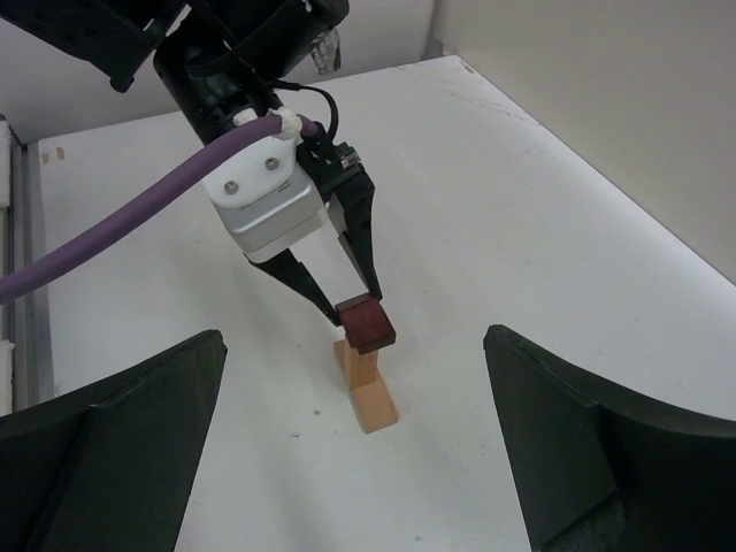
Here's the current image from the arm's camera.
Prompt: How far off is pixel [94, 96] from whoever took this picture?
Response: 695 mm.

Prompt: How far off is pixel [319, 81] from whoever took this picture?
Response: 807 mm.

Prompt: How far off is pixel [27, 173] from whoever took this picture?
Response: 602 mm.

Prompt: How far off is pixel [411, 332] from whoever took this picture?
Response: 458 mm.

